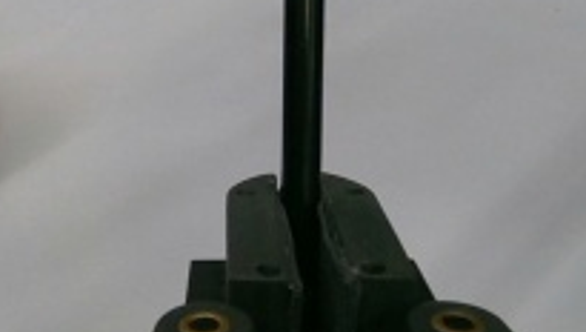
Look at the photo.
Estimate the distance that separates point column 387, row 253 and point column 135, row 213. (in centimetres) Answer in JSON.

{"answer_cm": 17.8}

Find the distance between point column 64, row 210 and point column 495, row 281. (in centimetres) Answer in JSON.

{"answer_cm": 16.3}

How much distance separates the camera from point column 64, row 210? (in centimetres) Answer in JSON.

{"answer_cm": 23.6}

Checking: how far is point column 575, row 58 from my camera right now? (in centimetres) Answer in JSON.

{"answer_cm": 31.4}

